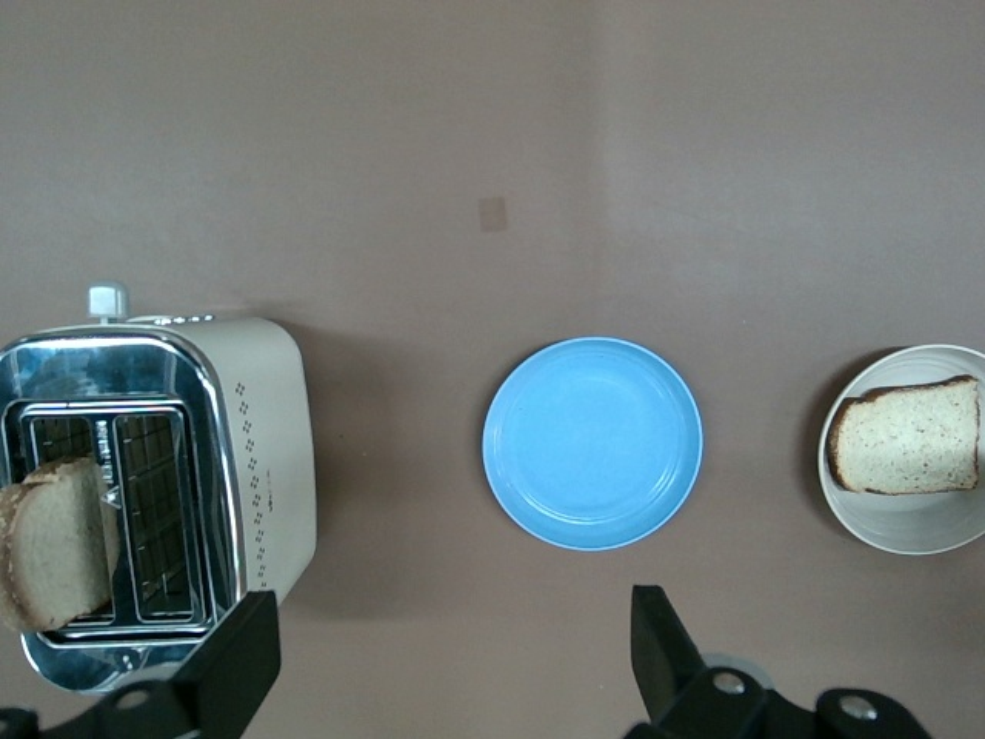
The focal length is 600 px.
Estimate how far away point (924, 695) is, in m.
0.599
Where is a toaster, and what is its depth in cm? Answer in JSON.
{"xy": [186, 407], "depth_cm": 37.1}
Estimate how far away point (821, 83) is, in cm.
51.6
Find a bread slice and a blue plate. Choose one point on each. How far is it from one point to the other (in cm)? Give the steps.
Bread slice: at (898, 439), depth: about 54.3 cm
Blue plate: at (593, 438), depth: about 55.2 cm
Difference in the image plane: about 27.9 cm
Depth difference = 55.2 - 54.3 = 0.9 cm
Straight-line distance = sqrt(difference in the image plane^2 + depth difference^2) = sqrt(27.9^2 + 0.9^2) = 27.9 cm
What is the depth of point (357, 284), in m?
0.538
